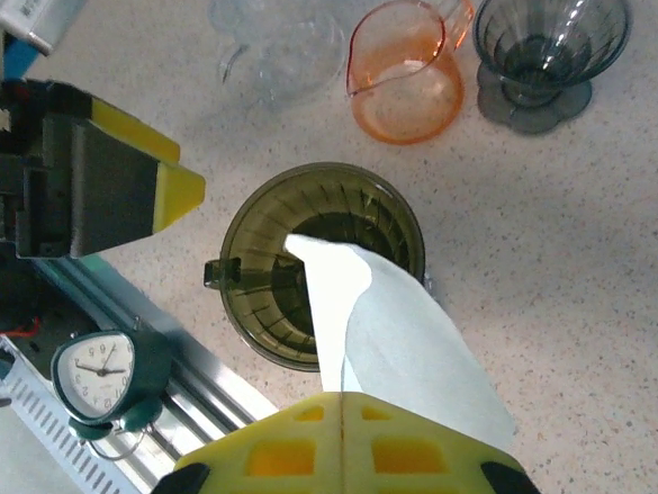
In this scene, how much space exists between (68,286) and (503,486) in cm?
51.3

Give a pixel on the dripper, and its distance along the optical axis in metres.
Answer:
(363,207), 0.239 metres

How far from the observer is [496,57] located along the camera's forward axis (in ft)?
1.165

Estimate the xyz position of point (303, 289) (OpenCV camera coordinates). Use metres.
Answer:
(-0.015, 0.026, 0.264)

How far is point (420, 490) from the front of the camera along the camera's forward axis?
5.7 cm

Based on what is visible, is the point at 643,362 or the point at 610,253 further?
the point at 610,253

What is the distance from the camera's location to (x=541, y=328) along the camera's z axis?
13.31 inches

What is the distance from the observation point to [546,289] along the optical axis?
1.129 ft

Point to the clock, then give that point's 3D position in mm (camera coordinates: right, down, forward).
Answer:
(99, 370), at (-200, 108, 383)

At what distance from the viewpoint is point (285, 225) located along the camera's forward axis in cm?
25.2

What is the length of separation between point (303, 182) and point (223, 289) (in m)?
0.071

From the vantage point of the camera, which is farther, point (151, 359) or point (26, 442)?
point (26, 442)

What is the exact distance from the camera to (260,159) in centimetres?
44.8

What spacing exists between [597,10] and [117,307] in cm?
49.4

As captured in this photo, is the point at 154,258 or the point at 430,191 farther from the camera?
the point at 154,258

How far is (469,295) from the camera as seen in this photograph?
1.178 ft

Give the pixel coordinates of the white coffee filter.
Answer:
(391,337)

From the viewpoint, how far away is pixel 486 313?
35.2cm

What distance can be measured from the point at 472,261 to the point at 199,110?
0.331 meters

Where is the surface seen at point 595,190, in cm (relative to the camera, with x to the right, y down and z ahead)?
(21.7, -4.6, 35.3)
